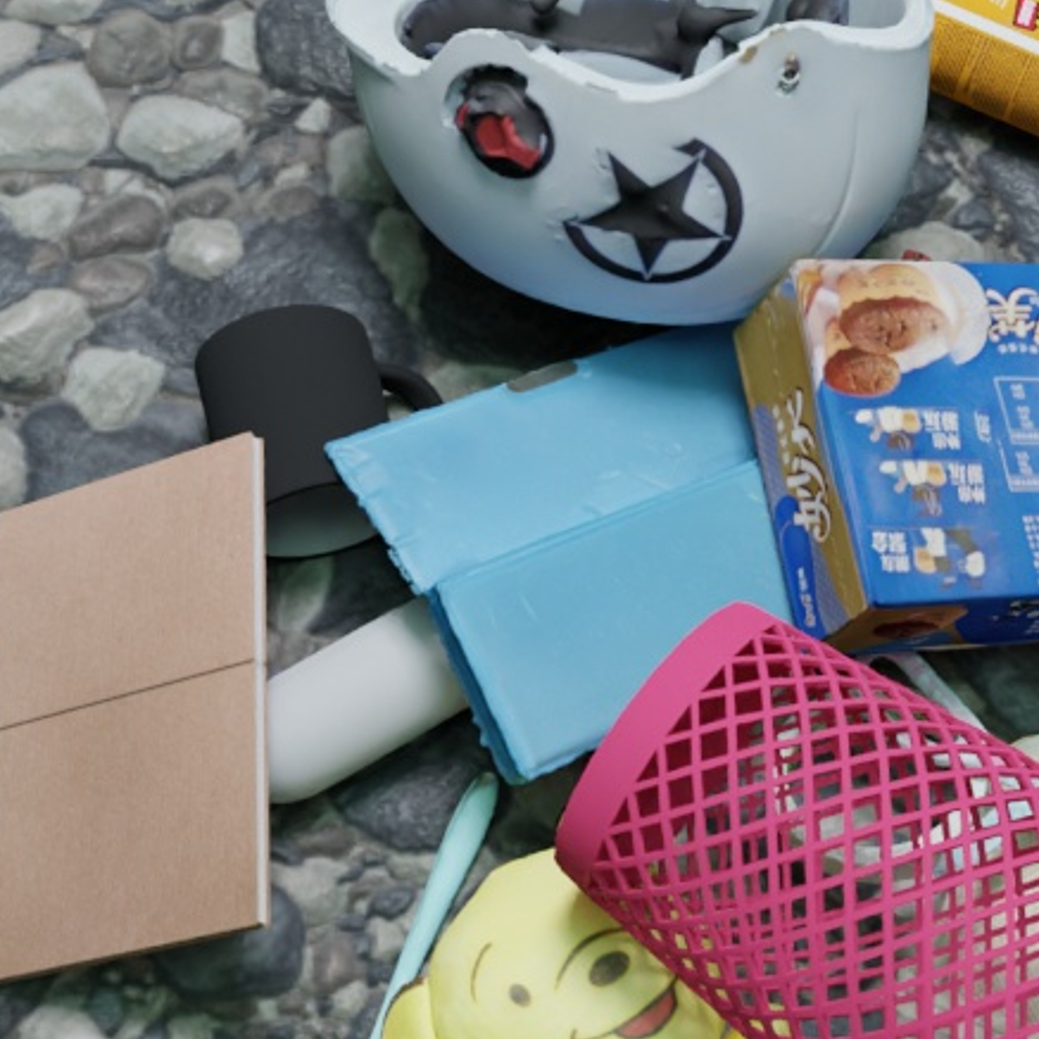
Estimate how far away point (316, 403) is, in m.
0.929
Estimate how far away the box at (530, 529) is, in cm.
93.2
